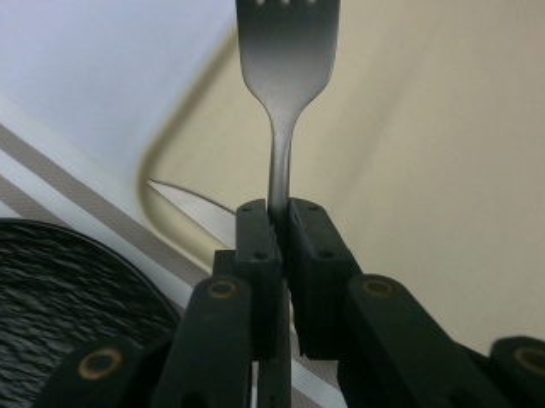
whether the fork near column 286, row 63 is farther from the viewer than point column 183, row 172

nope

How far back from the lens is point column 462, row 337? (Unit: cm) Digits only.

19.7

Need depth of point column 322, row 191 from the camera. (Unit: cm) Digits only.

20.2

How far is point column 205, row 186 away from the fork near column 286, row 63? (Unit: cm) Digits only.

11.8

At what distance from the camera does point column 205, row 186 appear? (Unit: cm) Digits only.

19.9

